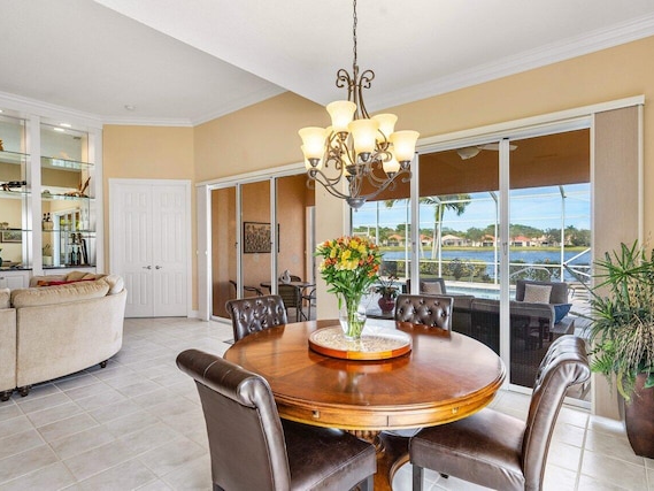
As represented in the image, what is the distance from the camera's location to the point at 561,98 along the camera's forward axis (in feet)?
10.0

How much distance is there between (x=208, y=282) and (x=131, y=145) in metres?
2.63

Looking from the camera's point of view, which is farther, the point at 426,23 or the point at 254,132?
the point at 254,132

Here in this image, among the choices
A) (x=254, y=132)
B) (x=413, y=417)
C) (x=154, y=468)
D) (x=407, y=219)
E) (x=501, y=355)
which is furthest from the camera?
(x=254, y=132)

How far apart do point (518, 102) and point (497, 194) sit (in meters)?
0.83

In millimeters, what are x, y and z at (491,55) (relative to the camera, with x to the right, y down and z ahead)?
(1450, -1671, 3243)

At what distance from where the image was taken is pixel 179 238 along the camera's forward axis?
658 centimetres

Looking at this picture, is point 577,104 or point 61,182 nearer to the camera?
point 577,104

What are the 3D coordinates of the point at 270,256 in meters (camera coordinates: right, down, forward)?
(-0.86, 0.18, 5.73)

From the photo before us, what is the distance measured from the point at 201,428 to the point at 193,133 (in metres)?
5.22

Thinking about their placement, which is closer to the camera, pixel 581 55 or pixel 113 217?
pixel 581 55

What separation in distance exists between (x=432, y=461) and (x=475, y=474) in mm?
179

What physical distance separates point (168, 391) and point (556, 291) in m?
3.57

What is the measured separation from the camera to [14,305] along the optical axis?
10.7 ft

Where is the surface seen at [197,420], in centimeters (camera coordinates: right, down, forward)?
(-98, 133, 287)

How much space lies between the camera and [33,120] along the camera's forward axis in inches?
221

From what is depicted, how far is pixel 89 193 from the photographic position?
6205mm

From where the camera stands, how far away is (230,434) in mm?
1414

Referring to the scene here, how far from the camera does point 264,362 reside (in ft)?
5.96

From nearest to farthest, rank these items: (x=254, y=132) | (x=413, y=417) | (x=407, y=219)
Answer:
(x=413, y=417) < (x=407, y=219) < (x=254, y=132)

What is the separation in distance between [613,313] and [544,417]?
1.46 meters

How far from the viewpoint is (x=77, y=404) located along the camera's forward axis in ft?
10.5

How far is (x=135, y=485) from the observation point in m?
2.12
